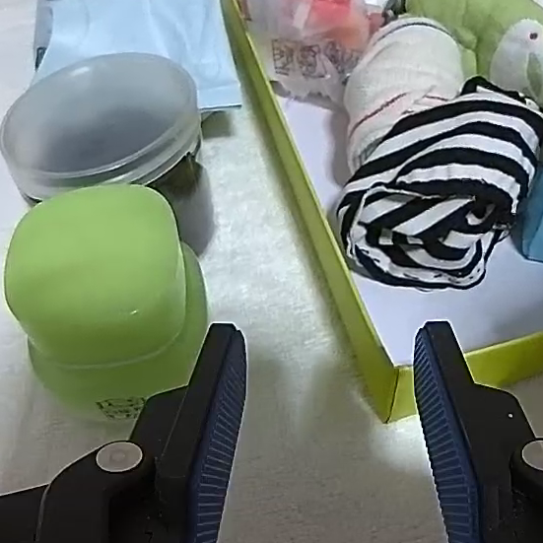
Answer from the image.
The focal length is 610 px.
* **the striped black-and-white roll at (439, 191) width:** 0.053 meters
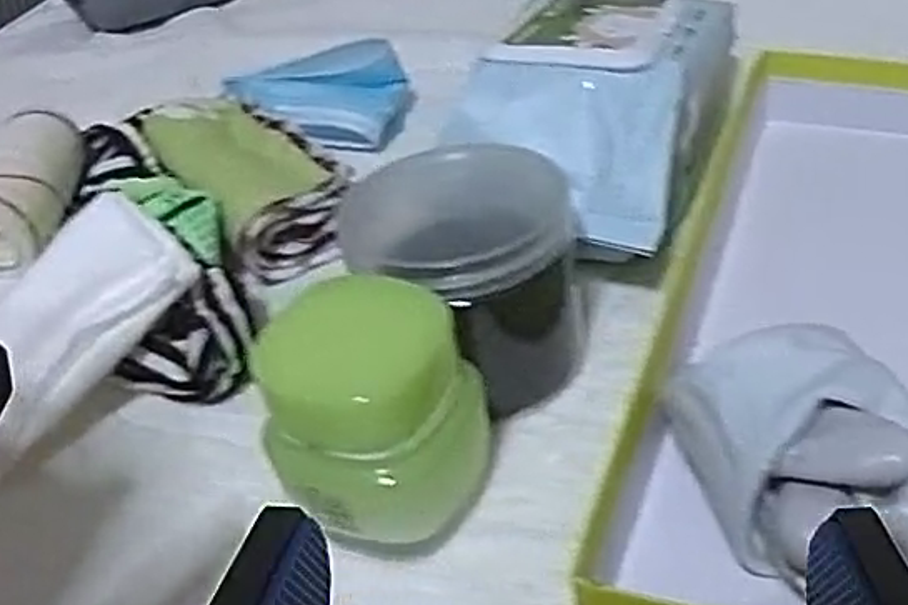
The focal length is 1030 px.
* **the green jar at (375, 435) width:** 0.057 meters
